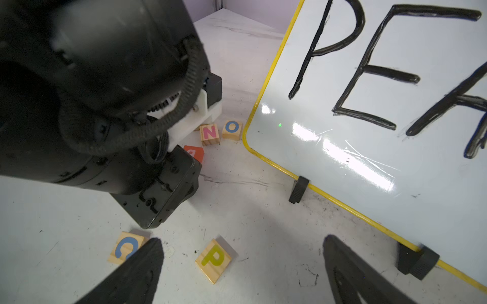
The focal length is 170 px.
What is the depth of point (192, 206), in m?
0.234
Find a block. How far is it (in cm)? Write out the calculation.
Position in the image: (213, 260)
Edges: (202, 252), (224, 270)
Apparent size = sqrt((224 - 202)**2 + (270 - 252)**2) = 28 px
Actual size ~ 3.0 cm
Distance from the camera = focal length * actual size / apparent size = 170 * 3.0 / 28 = 18.2 cm
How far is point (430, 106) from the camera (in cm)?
18.0
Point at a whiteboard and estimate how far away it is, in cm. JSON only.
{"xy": [403, 169], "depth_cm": 18.9}
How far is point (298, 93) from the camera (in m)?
0.231
